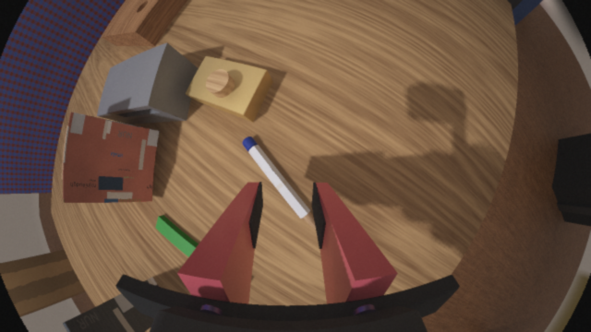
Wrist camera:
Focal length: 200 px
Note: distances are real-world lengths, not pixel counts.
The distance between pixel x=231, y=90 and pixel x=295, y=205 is 0.096 m.
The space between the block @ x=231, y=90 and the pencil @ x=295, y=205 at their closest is 0.012 m.
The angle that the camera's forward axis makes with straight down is 8°.
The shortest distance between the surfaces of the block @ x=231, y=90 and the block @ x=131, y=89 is 0.009 m.
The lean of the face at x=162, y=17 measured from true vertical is 0°.
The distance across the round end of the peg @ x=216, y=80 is 0.019 m.
